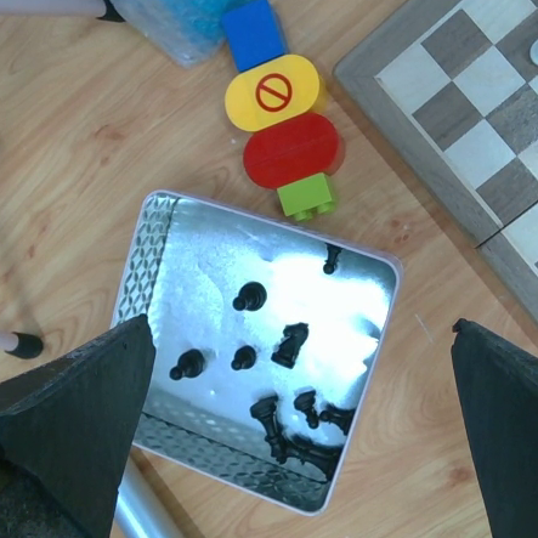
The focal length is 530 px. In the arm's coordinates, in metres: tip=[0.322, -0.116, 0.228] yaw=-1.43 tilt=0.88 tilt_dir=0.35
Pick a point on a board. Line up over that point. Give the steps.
Board: at (442, 80)
Where the gripper would land: (378, 283)
Gap right in the picture ≈ 0.039 m
Gap up in the picture ≈ 0.125 m
Picture right, in the arm's axes = (cos(yaw), sin(yaw)) = (cos(-1.43), sin(-1.43)) = (0.140, -0.990)
Picture up, in the arm's axes = (-sin(yaw), cos(yaw)) = (0.990, 0.140)
Move = gap right × picture right + gap up × picture up = 0.039 × (0.140, -0.990) + 0.125 × (0.990, 0.140) = (0.129, -0.021) m
New position = tip + move = (0.322, -0.116) + (0.129, -0.021) = (0.451, -0.137) m
Distance to move = √(0.129² + (-0.021)²) = 0.131 m
Lined up already (within 0.02 m)? 0.131 ≥ 0.02, so no
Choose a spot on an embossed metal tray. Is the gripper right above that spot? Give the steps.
Embossed metal tray: at (205, 248)
Where the gripper would land: (378, 283)
Gap right in the picture ≈ -0.124 m
Gap up in the picture ≈ 0.022 m
Picture right, in the arm's axes = (cos(yaw), sin(yaw)) = (cos(-1.43), sin(-1.43)) = (0.140, -0.990)
Picture up, in the arm's axes = (-sin(yaw), cos(yaw)) = (0.990, 0.140)
Move = gap right × picture right + gap up × picture up = -0.124 × (0.140, -0.990) + 0.022 × (0.990, 0.140) = (0.004, 0.126) m
New position = tip + move = (0.322, -0.116) + (0.004, 0.126) = (0.326, 0.010) m
Distance to move = √(0.004² + 0.126²) = 0.126 m
Lined up (within 0.02 m)? 0.126 ≥ 0.02, so no
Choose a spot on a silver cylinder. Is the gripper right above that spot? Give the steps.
Silver cylinder: at (148, 527)
Where the gripper would land: (378, 283)
Gap right in the picture ≈ -0.159 m
Gap up in the picture ≈ -0.180 m
Picture right, in the arm's axes = (cos(yaw), sin(yaw)) = (cos(-1.43), sin(-1.43)) = (0.140, -0.990)
Picture up, in the arm's axes = (-sin(yaw), cos(yaw)) = (0.990, 0.140)
Move = gap right × picture right + gap up × picture up = -0.159 × (0.140, -0.990) + (-0.180) × (0.990, 0.140) = (-0.200, 0.132) m
New position = tip + move = (0.322, -0.116) + (-0.200, 0.132) = (0.122, 0.016) m
Distance to move = √((-0.200)² + 0.132²) = 0.240 m
Lined up (within 0.02 m)? 0.240 ≥ 0.02, so no
